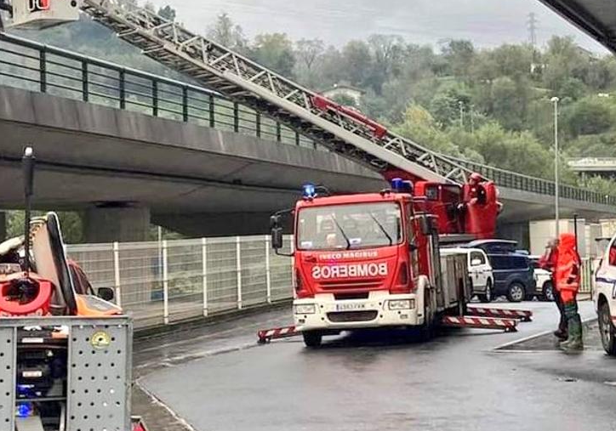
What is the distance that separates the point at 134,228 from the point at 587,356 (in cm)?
2121

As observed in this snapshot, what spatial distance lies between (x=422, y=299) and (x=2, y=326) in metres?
12.4

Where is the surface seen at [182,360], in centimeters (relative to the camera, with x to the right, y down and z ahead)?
(-197, 229, 1923)

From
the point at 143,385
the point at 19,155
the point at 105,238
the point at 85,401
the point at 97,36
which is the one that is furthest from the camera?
the point at 105,238

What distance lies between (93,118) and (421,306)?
907 cm

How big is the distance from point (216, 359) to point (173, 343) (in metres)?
3.76

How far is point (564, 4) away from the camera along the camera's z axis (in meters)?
21.9

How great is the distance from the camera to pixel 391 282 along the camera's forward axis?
65.9ft

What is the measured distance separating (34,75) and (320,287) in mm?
8537

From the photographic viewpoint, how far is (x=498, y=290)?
126ft

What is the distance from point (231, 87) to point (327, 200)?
7966mm

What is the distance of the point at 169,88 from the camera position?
102 feet

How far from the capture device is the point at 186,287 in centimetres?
2802

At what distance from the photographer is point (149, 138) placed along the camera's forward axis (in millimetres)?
28258

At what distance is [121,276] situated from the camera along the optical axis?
2445 centimetres

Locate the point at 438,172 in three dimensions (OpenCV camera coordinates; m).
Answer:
(3.02, -0.98, 27.77)

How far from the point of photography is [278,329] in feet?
76.0

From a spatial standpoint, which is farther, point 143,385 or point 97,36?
point 97,36

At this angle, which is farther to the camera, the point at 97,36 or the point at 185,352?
the point at 97,36

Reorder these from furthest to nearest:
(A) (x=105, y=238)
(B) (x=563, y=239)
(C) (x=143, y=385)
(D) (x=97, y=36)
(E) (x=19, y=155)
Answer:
1. (A) (x=105, y=238)
2. (D) (x=97, y=36)
3. (E) (x=19, y=155)
4. (B) (x=563, y=239)
5. (C) (x=143, y=385)

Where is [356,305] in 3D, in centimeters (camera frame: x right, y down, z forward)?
(82, 150, 2018)

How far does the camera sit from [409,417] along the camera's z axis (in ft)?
38.3

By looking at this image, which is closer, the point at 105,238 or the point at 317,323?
the point at 317,323
